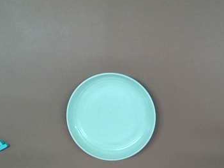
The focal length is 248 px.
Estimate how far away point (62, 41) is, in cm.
54.9
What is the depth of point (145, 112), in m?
0.56
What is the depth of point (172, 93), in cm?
56.3
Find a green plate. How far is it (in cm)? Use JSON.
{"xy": [111, 116], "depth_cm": 56.9}
